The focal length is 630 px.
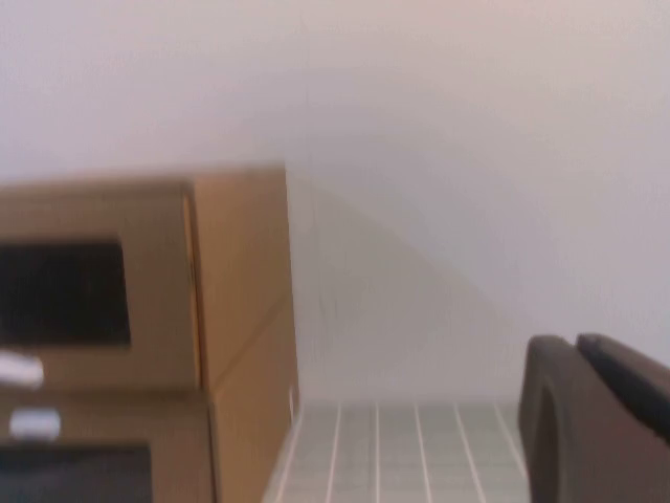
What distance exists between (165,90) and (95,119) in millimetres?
99

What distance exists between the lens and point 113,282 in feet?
1.446

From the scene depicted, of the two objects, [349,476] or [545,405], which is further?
[349,476]

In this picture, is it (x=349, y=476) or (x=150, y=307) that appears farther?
(x=349, y=476)

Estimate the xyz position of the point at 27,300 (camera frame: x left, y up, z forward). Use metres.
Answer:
(0.212, -0.030, 0.454)

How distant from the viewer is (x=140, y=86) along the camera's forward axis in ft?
2.591

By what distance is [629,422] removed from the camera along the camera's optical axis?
7.8 centimetres

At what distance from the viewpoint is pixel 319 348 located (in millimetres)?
818

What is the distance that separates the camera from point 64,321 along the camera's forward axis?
452 mm

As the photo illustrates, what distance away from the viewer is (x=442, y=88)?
74.8cm

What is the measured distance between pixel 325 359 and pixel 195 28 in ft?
1.448

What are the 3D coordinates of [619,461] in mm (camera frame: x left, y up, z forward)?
(-30, -21, 66)

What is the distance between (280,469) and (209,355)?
0.234 m

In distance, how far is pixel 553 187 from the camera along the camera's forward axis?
75.3 cm

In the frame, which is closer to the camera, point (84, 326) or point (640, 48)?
point (84, 326)

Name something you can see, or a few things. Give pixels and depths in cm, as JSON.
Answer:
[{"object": "boxes", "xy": [236, 272], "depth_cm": 54.1}]

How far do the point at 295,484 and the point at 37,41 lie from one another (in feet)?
2.028

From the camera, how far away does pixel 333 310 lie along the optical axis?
808 millimetres
